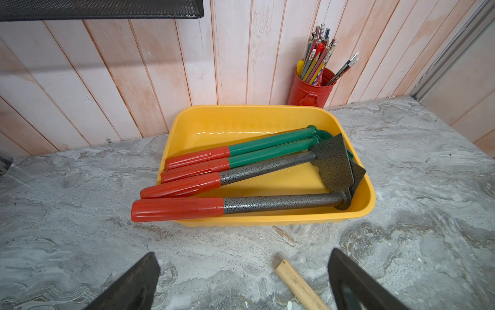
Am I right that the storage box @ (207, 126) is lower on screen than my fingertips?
No
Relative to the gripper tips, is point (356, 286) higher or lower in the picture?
Lower
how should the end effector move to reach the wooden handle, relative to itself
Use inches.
Right 3.6 inches, then down 7.1 inches, then forward 2.7 inches
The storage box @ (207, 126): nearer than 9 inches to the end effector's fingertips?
No
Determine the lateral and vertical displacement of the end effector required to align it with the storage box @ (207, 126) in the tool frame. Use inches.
Left 3.2 inches, then down 1.2 inches
